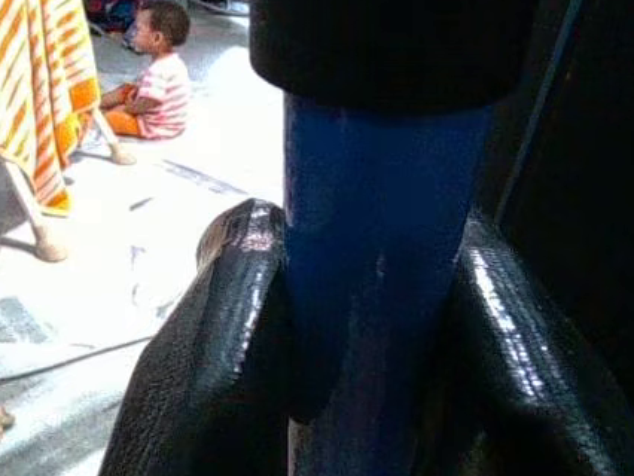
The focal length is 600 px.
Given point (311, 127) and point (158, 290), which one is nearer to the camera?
point (311, 127)

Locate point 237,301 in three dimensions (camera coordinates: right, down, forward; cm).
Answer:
(-0.9, 0.7, 6.7)

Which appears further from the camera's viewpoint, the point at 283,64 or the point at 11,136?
the point at 11,136

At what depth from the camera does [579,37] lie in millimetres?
684

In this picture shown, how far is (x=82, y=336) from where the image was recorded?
1211 mm

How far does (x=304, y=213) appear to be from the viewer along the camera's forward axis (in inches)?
2.51

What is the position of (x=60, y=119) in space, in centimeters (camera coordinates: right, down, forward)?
(-63.3, -29.1, 143.9)

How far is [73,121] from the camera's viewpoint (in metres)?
1.482

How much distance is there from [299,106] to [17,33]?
144.0 centimetres

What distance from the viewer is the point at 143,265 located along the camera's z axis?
4.695 feet

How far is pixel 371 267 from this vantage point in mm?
63

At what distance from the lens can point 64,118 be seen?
1448mm

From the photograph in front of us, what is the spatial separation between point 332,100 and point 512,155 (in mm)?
754

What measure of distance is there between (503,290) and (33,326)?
51.22 inches

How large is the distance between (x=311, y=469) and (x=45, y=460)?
41.29 inches

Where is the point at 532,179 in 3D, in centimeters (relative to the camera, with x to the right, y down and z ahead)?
(27.6, -7.6, 78.1)

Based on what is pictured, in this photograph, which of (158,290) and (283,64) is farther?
(158,290)

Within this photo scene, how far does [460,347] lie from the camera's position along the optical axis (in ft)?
0.222

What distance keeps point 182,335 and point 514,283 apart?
0.037 metres

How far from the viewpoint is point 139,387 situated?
0.062 m
